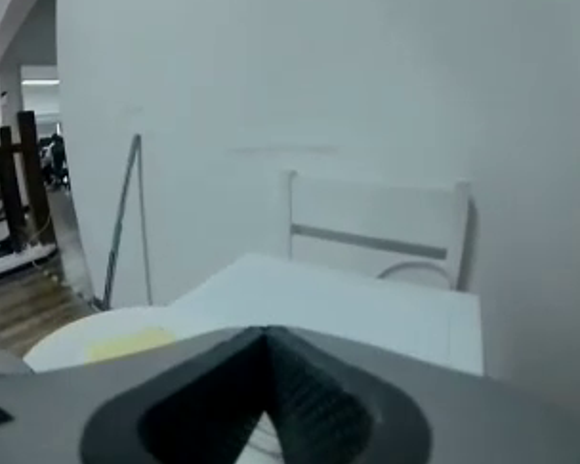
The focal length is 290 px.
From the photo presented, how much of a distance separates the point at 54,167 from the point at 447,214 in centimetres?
576.0

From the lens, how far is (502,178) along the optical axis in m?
0.414

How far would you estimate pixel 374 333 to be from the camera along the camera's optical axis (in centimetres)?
38.1

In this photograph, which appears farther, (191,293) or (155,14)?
(155,14)

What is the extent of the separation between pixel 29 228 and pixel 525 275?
4.062 m

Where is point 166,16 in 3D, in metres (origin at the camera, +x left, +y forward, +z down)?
(0.339, 0.616, -0.587)

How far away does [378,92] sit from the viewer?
46.1 cm

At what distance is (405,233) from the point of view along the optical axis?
0.496 meters

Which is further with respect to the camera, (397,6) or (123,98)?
(123,98)

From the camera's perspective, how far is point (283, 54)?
51.5 centimetres

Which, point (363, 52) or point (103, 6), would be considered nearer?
point (363, 52)

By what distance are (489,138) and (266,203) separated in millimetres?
463

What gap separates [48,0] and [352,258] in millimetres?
3155

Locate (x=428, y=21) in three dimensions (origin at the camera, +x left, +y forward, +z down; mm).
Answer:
(-237, 376, -336)

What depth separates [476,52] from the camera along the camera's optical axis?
1.188ft

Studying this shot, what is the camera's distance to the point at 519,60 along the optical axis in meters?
0.335

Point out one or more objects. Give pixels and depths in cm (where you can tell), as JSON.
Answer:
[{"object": "microwave", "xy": [334, 304], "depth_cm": 44.9}, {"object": "plate", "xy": [107, 344]}]

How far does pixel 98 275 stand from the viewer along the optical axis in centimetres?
132.8
